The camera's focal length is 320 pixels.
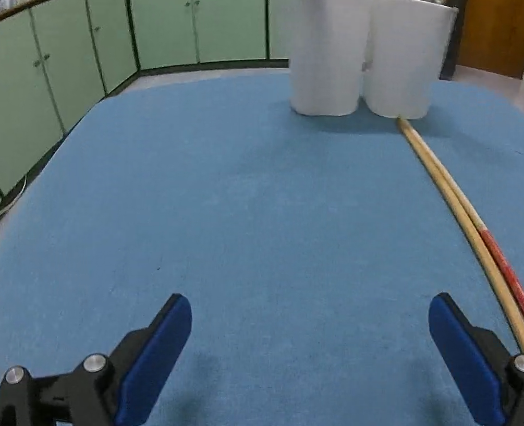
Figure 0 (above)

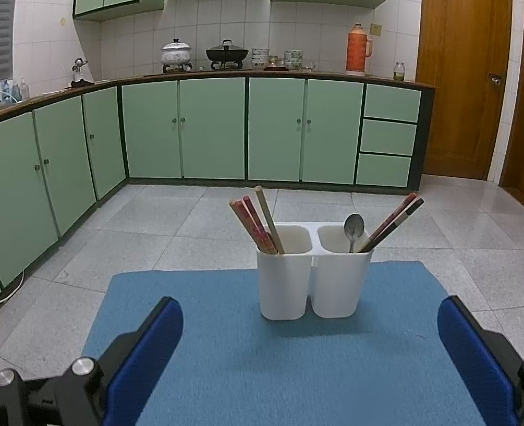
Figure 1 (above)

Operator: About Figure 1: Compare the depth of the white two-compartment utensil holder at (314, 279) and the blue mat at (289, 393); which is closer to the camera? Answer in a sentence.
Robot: For the white two-compartment utensil holder at (314, 279) versus the blue mat at (289, 393), closer to the camera is the blue mat.
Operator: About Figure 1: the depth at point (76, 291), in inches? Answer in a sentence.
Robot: As far as I can tell, point (76, 291) is 48.2 inches from the camera.
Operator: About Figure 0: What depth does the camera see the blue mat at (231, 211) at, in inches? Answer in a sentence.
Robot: The image puts the blue mat at (231, 211) at a depth of 8.3 inches.
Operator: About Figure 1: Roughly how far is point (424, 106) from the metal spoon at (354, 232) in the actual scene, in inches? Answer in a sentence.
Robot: The segment joining point (424, 106) and the metal spoon at (354, 232) has a length of 70.8 inches.
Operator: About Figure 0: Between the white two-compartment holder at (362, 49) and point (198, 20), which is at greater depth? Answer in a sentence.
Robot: Ranking the white two-compartment holder at (362, 49) and point (198, 20) by depth, the farther comes out as point (198, 20).
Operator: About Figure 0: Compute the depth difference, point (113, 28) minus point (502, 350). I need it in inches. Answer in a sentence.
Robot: Point (113, 28) is farther from the camera than point (502, 350) by 61.4 inches.
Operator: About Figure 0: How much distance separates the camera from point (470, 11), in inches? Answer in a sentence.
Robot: The estimated depth of point (470, 11) from the camera is 67.5 inches.
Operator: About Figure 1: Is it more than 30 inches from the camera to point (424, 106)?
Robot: Yes
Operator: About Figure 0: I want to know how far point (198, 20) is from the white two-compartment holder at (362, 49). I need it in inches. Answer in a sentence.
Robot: Measured in 3D, the distance from point (198, 20) to the white two-compartment holder at (362, 49) is 75.7 inches.
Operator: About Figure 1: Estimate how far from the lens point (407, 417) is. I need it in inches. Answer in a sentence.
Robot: From the lens, point (407, 417) is about 11.2 inches away.
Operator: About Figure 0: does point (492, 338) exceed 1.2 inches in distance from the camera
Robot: Yes
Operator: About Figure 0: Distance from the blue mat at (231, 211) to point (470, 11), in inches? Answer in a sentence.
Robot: Point (470, 11) and the blue mat at (231, 211) are 105.8 inches apart.
